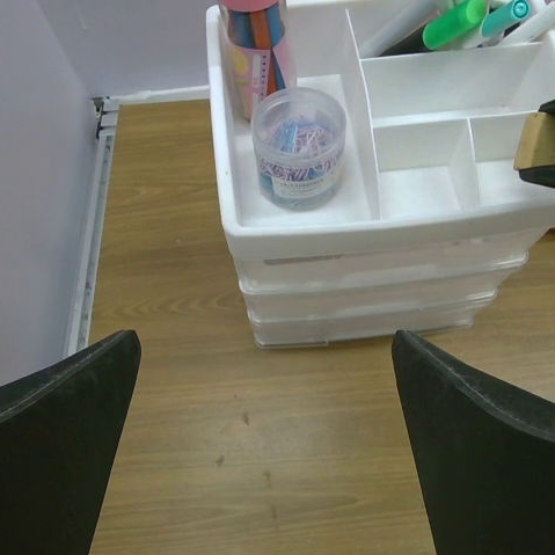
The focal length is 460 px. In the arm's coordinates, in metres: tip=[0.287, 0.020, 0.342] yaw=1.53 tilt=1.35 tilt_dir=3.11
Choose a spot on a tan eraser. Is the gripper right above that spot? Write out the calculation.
Tan eraser: pixel (543, 136)
Where the gripper would land: (288, 457)
Offset right in the image ≈ 0.148 m
Offset up in the image ≈ 0.134 m
Image right, in the arm's axes = (cos(yaw), sin(yaw)) = (cos(1.53), sin(1.53)) = (0.041, 0.999)
Image up, in the arm's axes = (-sin(yaw), cos(yaw)) = (-0.999, 0.041)
Move = offset right · image right + offset up · image up = 0.148 · (0.041, 0.999) + 0.134 · (-0.999, 0.041) = (-0.128, 0.153) m
Target = tip + move = (0.287, 0.020) + (-0.128, 0.153) = (0.159, 0.173) m
Distance to move = √((-0.128)² + 0.153²) = 0.199 m
Lined up (within 0.02 m)? 0.199 ≥ 0.02, so no
